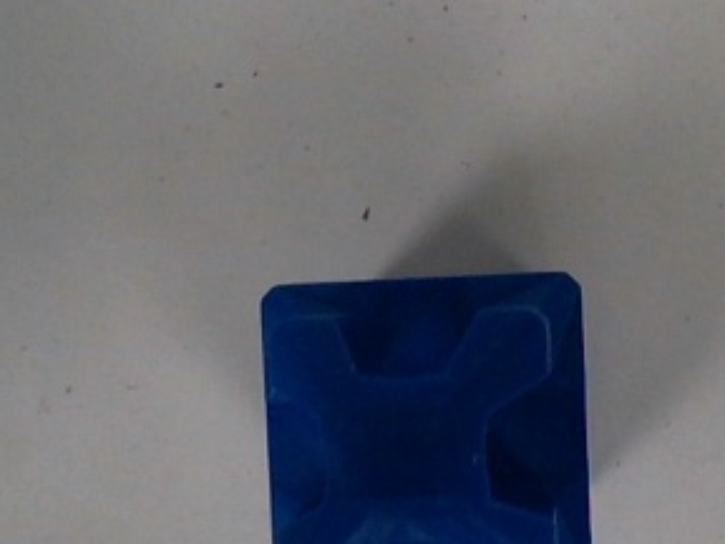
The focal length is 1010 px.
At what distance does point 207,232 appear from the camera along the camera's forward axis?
0.736 feet

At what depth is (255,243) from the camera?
22.2cm

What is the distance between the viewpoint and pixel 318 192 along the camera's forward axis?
0.726 feet

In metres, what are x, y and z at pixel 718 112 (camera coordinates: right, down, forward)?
(0.075, -0.034, 0.210)

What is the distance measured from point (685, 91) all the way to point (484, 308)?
4.18 inches

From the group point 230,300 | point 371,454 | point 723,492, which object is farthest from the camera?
point 230,300

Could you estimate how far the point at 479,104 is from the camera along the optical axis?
0.22 m

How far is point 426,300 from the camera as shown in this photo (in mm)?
132

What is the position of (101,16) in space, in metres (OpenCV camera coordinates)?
(-0.057, -0.055, 0.233)

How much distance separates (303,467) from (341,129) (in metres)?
0.11

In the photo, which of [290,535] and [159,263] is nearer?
[290,535]

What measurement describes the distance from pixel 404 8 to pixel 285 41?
2.7 cm

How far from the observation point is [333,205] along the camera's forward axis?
8.69 inches

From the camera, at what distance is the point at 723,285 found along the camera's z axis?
206 mm

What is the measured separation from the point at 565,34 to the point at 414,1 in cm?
3.3

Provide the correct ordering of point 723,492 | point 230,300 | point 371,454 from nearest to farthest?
point 371,454, point 723,492, point 230,300

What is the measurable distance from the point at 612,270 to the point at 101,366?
0.371 ft

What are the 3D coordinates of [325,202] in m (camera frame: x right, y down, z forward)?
(-0.008, -0.014, 0.221)

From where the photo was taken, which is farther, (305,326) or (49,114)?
(49,114)

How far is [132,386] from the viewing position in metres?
0.22

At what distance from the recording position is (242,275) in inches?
8.75

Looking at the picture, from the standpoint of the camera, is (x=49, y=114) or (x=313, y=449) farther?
(x=49, y=114)

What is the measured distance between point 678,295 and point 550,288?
3.47 inches
